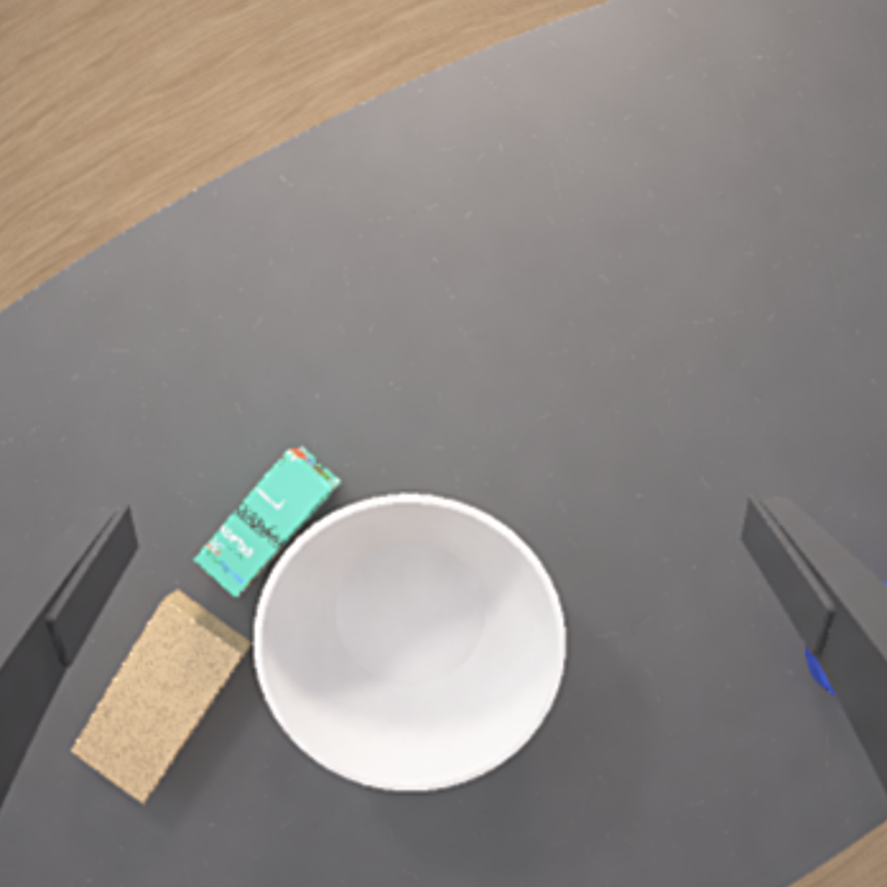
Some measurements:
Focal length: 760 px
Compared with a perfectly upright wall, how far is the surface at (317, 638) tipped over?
31 deg
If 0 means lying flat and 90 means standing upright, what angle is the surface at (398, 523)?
62 deg
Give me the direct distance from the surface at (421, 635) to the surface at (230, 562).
13.5 cm
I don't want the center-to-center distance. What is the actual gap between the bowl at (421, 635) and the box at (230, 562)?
1.0 cm
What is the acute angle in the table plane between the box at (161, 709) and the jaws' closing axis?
54 deg
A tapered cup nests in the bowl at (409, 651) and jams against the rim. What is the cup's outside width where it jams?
16.1 cm
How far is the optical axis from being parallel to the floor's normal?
2 deg
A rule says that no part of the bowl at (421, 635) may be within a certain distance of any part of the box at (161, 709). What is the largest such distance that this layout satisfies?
3.5 cm
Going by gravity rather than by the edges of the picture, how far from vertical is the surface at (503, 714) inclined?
17 deg
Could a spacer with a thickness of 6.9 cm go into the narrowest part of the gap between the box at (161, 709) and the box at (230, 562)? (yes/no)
No
